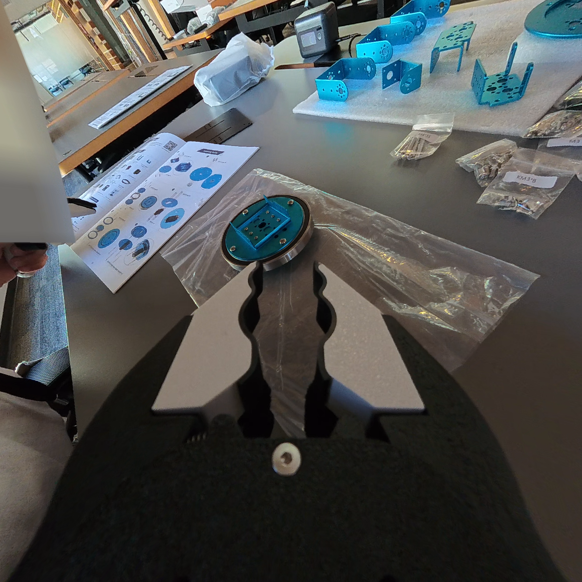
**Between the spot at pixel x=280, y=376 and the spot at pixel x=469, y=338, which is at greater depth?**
spot at pixel x=280, y=376

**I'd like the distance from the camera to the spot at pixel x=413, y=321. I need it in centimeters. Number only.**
15.8

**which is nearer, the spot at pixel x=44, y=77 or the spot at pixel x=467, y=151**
spot at pixel x=467, y=151

